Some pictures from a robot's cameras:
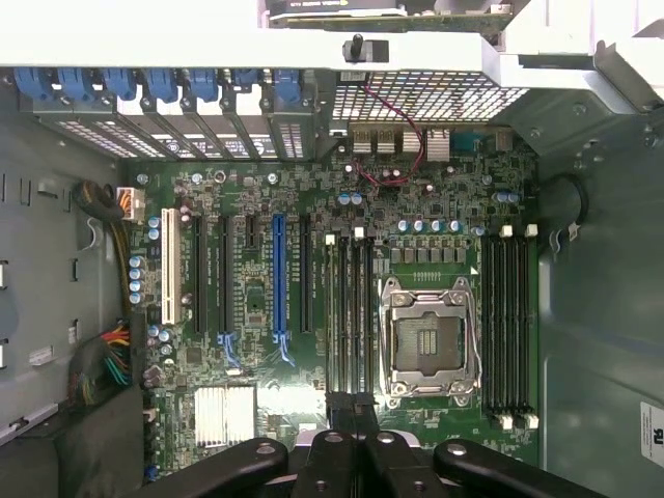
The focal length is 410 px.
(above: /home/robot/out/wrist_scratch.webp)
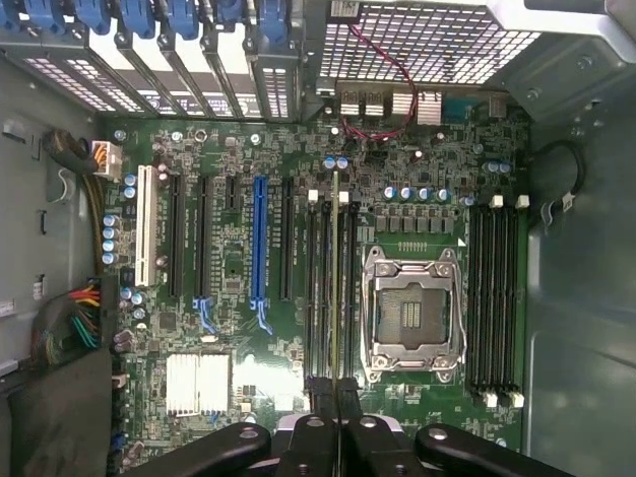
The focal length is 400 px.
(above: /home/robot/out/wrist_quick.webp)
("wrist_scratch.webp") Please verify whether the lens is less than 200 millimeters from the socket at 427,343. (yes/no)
No
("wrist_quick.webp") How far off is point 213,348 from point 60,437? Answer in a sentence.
My estimate is 107 millimeters.
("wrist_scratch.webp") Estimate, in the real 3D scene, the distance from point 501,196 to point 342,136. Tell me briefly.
Around 135 millimeters, point to point.
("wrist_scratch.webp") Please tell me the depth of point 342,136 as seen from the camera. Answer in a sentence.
The camera is 301 millimeters from point 342,136.
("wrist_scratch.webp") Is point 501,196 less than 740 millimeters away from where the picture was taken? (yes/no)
Yes
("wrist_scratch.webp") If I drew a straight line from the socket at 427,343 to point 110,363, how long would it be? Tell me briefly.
Around 233 millimeters.
